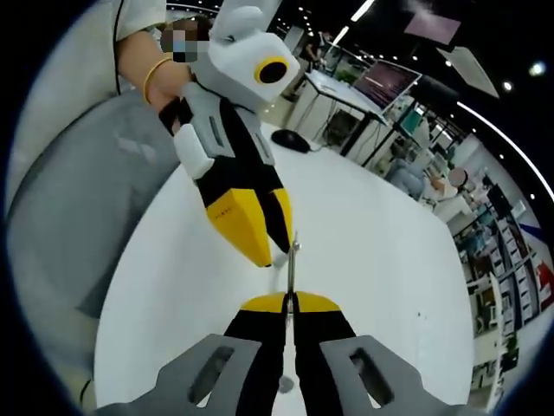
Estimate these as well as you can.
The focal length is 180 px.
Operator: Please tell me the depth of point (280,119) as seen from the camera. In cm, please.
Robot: 238.7 cm or so.
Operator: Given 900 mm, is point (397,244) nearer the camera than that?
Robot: yes
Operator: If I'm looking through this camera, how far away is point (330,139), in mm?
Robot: About 2326 mm.
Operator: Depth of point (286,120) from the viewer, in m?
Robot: The camera is 2.439 m from point (286,120).
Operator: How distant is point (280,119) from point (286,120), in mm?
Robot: About 113 mm, straight-line.
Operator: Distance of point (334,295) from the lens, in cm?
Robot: The depth is 26.4 cm.
